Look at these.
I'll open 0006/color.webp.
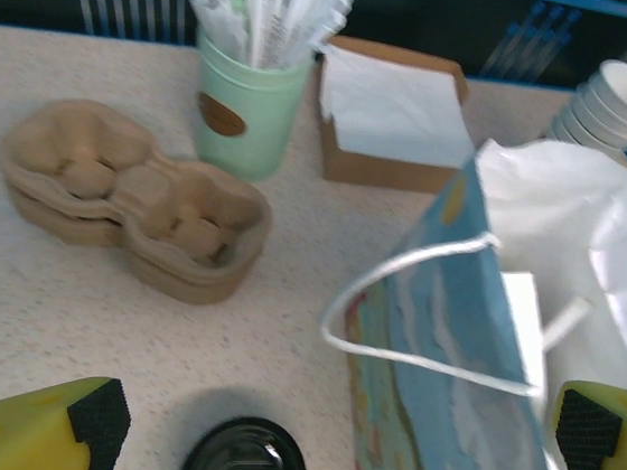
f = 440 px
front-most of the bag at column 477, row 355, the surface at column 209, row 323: the bag at column 477, row 355
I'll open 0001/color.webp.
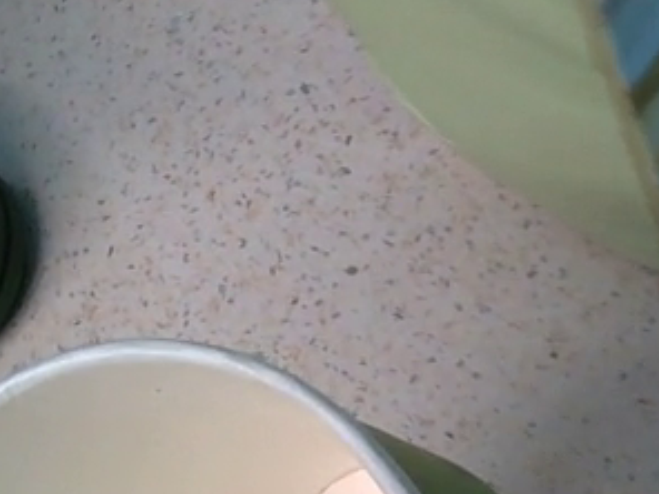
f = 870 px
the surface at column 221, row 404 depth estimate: 12.8 cm
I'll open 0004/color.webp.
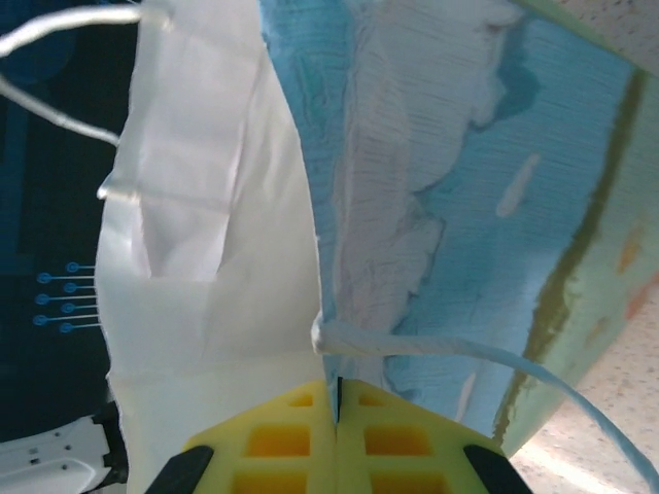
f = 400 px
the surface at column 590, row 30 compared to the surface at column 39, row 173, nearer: the surface at column 590, row 30
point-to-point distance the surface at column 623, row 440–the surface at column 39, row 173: 77.0 cm
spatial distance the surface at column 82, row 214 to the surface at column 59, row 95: 18.5 cm
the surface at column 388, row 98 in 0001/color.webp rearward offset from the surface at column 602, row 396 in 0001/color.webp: 6.9 cm
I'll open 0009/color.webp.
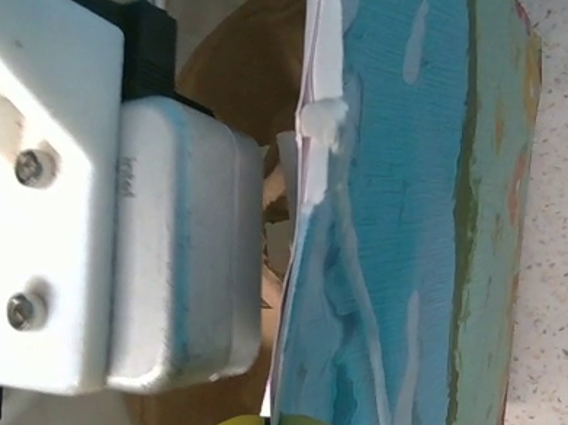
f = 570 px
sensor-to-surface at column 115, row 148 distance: 7.8 cm
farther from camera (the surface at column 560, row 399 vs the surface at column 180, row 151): the surface at column 560, row 399
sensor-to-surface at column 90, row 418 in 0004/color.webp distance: 45.1 cm
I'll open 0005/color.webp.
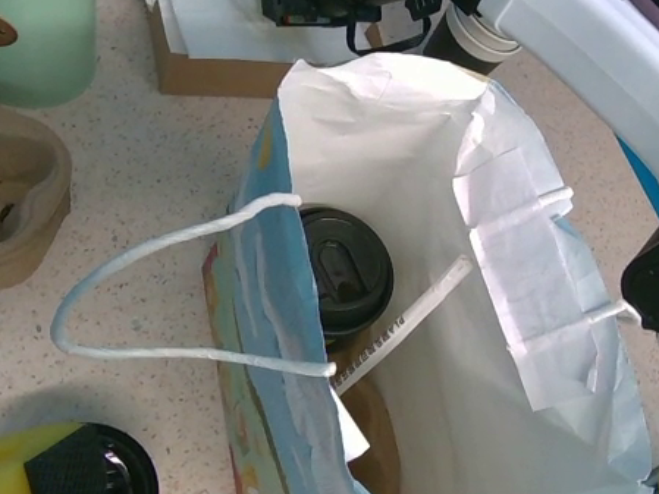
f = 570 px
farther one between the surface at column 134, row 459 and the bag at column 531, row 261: the surface at column 134, row 459
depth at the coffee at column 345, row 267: 36.6 cm
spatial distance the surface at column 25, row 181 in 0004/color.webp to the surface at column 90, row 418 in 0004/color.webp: 38.5 cm
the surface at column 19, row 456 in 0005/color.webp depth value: 8.0 cm
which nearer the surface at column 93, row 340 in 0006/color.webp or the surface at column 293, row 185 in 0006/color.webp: the surface at column 93, row 340 in 0006/color.webp
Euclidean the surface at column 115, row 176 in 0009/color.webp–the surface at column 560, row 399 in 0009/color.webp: 32.2 cm
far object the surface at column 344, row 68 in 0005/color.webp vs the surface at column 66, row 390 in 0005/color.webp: the surface at column 66, row 390 in 0005/color.webp
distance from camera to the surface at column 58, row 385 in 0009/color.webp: 7.4 cm
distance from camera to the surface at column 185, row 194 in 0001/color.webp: 34.2 cm
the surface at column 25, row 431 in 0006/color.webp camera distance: 6.9 cm
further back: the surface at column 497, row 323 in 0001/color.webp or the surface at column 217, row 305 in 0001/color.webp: the surface at column 217, row 305 in 0001/color.webp
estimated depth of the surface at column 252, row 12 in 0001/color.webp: 35.5 cm
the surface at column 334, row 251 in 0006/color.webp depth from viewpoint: 48.7 cm
